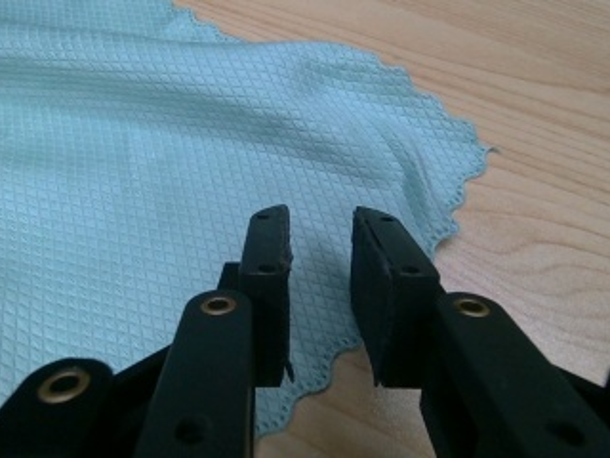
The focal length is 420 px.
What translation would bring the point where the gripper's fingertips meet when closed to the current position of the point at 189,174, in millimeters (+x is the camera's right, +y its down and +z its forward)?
(-36, -22, 2)

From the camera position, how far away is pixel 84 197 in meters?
0.110

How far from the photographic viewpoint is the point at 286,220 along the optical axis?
0.092 metres

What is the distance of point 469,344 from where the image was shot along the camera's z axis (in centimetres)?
6.2

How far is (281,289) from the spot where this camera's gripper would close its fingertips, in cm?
4.0

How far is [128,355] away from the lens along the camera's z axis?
8.9cm

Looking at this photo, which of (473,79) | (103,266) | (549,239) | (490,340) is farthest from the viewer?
(473,79)

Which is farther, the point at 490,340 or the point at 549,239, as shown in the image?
the point at 549,239

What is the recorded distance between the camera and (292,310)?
0.309 ft

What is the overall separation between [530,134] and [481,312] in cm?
9.1

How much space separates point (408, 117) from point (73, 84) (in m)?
0.112

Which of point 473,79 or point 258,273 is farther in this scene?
point 473,79

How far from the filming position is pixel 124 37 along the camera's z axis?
14.0 centimetres

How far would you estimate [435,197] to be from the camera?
0.126 meters

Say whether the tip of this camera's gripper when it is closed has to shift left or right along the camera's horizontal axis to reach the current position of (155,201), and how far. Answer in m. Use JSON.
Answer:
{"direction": "left", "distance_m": 0.044}

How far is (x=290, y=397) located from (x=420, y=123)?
8.9cm

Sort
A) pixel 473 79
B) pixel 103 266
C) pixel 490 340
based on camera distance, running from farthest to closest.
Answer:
pixel 473 79, pixel 103 266, pixel 490 340

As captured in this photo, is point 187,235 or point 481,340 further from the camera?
point 187,235

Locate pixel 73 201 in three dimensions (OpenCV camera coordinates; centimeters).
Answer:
(-6.2, -0.7, 10.9)

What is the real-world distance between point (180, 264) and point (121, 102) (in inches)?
2.47

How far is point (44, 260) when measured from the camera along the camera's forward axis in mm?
98

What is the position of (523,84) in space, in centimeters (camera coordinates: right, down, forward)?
(7.6, -5.0, 14.6)

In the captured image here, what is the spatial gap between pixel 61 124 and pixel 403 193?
0.355ft

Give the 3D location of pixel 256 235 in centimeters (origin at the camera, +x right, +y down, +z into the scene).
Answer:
(-1.0, 0.1, 8.5)

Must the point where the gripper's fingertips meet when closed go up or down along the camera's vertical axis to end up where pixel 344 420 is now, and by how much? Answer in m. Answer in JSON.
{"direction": "down", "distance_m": 0.039}

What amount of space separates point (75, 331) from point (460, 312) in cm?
8.1

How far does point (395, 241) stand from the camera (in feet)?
0.274
